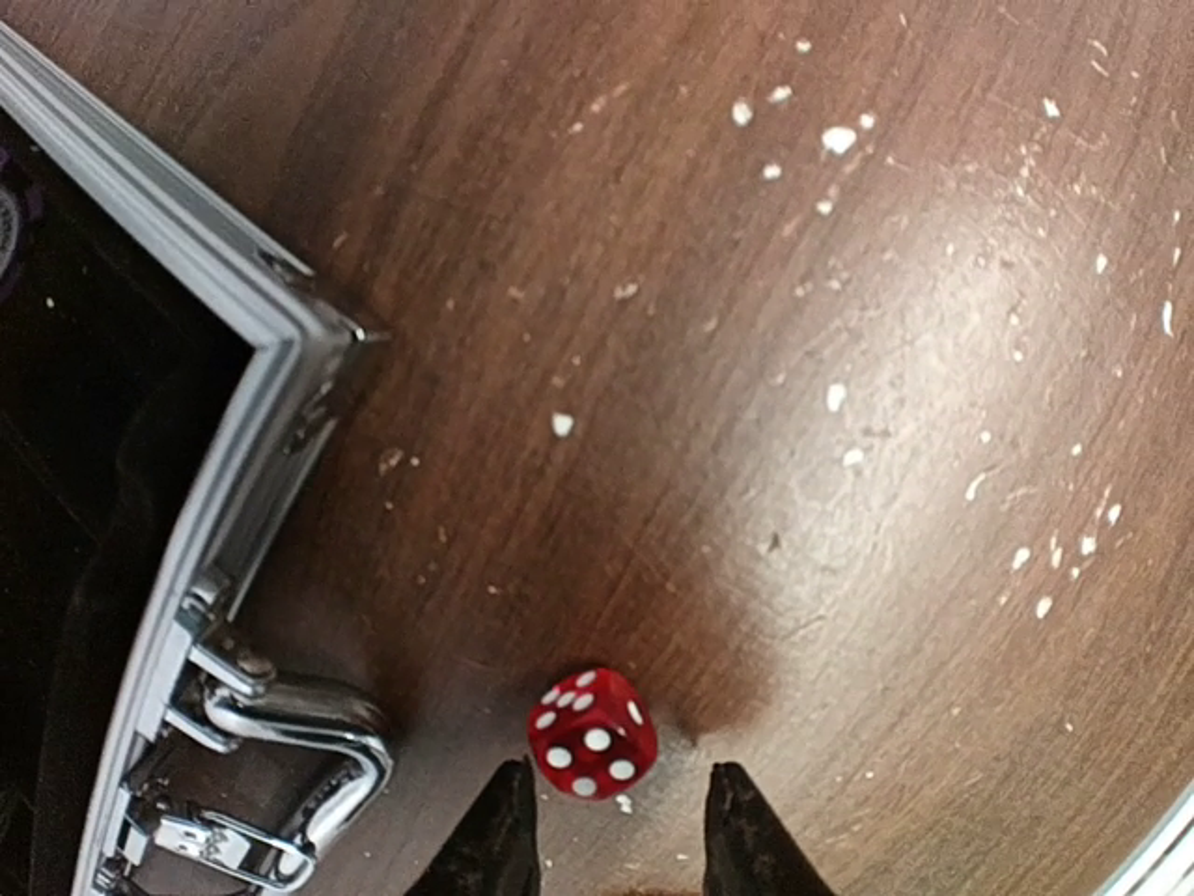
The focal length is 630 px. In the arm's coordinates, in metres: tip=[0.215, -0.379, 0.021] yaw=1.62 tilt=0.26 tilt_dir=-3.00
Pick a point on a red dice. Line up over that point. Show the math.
Red dice: at (594, 742)
Where the gripper would land: (619, 792)
Error right in the picture ≈ -0.004 m
Error up in the picture ≈ 0.011 m
Picture right, in the arm's axes = (cos(yaw), sin(yaw)) = (cos(1.62), sin(1.62)) = (-0.049, 0.999)
Picture up, in the arm's axes = (-sin(yaw), cos(yaw)) = (-0.999, -0.049)
Move = error right × picture right + error up × picture up = -0.004 × (-0.049, 0.999) + 0.011 × (-0.999, -0.049) = (-0.011, -0.005) m
Goal = tip + move = (0.215, -0.379) + (-0.011, -0.005) = (0.204, -0.384) m
Length of the move = √((-0.011)² + (-0.005)²) = 0.012 m
Lined up to begin with (within 0.02 m)? 0.012 < 0.02, so yes
